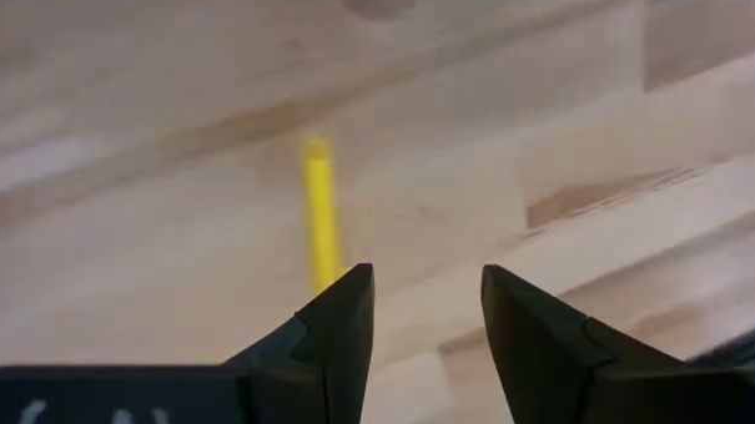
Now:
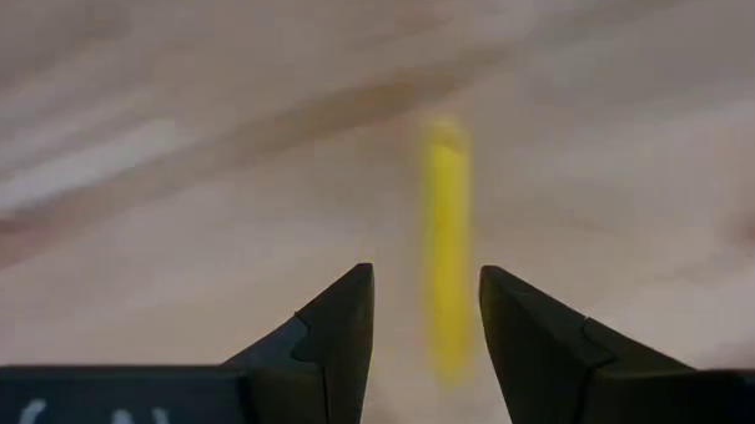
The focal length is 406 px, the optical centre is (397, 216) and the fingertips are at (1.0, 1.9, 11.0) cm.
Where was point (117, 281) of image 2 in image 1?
[33, 280]
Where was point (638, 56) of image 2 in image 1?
[456, 95]
